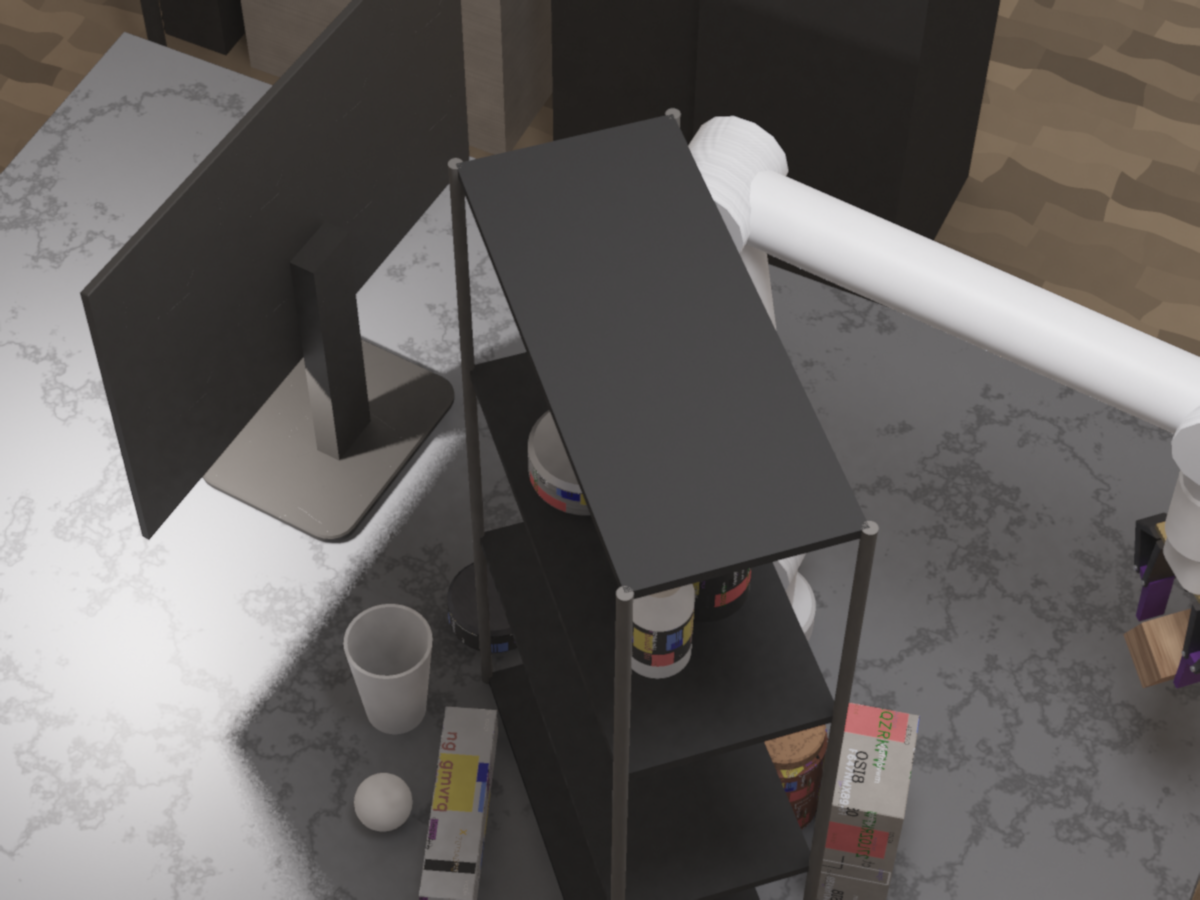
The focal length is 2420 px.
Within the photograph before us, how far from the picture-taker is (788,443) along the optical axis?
1500 millimetres

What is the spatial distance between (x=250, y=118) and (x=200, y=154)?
0.640m

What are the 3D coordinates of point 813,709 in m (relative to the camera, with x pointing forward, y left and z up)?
(1.638, -0.144, -0.175)

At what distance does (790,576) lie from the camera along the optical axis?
2.063 m

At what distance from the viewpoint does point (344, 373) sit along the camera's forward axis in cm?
223.3

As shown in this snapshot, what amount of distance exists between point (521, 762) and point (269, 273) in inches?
18.72

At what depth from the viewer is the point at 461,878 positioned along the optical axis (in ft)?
6.593

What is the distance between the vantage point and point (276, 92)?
195.5 cm

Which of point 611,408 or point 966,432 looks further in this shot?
point 966,432

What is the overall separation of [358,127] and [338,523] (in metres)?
0.382

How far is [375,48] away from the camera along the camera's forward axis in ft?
6.818

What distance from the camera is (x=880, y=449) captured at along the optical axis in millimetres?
2329

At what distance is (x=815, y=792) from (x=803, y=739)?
0.076 metres

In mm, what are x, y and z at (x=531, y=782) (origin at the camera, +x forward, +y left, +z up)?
(2098, 59, -288)

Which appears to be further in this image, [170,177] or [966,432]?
[170,177]

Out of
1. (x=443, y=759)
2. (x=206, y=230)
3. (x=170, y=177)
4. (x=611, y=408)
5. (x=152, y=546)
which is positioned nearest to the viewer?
(x=611, y=408)

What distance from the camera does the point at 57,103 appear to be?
3917 mm
